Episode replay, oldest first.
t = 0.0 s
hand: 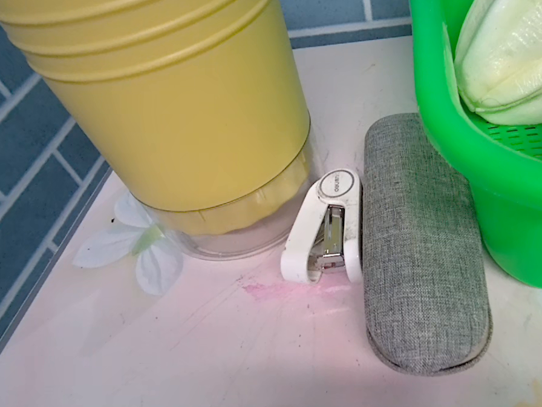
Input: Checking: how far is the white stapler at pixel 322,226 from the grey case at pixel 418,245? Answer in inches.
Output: 2.3 inches
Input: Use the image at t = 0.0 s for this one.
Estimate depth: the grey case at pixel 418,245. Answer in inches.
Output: 7.0 inches
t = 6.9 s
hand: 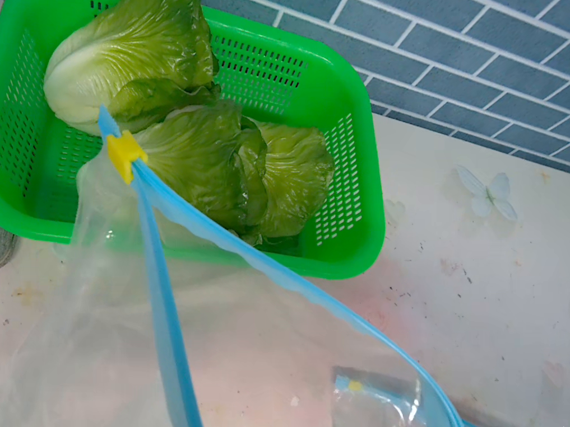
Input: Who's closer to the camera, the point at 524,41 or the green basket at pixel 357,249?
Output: the green basket at pixel 357,249
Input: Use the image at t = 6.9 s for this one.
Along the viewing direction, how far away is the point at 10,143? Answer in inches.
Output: 12.1 inches
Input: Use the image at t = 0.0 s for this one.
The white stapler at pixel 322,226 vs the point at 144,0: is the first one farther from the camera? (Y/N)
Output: Y
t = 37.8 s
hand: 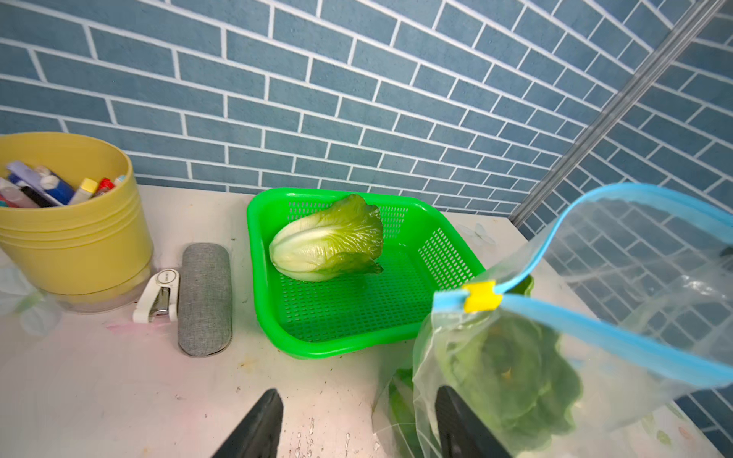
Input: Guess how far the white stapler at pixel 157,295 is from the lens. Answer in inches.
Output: 12.6 inches
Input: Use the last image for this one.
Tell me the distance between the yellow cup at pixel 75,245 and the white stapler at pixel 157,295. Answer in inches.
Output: 4.2 inches
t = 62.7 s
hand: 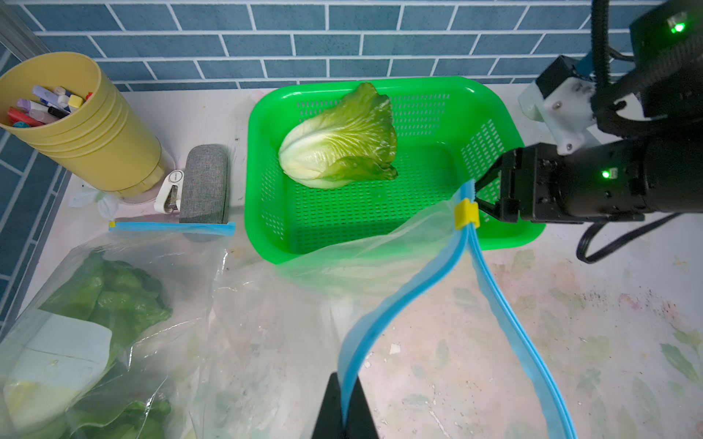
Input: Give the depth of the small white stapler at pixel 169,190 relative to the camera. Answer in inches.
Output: 15.0 inches
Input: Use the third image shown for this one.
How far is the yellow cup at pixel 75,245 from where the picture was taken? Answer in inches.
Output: 9.1 inches
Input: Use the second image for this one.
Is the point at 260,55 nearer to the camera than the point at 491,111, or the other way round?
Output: the point at 260,55
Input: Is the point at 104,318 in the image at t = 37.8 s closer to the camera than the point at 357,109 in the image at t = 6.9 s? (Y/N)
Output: Y
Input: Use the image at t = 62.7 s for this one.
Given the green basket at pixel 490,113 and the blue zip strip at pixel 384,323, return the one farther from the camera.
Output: the green basket
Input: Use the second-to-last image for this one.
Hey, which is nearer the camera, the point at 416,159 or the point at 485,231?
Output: the point at 416,159
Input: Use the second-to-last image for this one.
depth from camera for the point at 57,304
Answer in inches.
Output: 11.6 inches
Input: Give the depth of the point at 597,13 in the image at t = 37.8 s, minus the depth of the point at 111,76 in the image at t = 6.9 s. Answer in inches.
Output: 5.3 inches
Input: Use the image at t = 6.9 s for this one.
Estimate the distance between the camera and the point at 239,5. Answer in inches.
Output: 18.6 inches
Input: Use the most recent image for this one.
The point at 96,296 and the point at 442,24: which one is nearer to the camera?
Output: the point at 96,296
